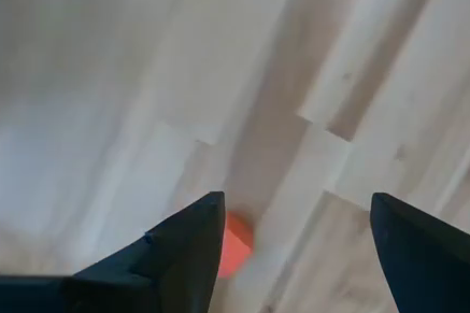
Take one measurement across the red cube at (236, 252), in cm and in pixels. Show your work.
Real span ≈ 4.0 cm
Edges: (233, 274), (241, 218)
Span in the image = √((241 − 233)² + (274 − 218)²) = 57 px
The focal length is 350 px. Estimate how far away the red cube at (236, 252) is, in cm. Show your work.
Distance = focal length × real span / span in the image = 350 × 4.0 / 57 = 24.6 cm
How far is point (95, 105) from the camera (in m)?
0.25
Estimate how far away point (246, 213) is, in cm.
26.3
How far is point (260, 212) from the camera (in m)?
0.26
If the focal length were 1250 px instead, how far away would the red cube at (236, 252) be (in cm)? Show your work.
Distance = focal length × real span / span in the image = 1250 × 4.0 / 57 = 87.7 cm
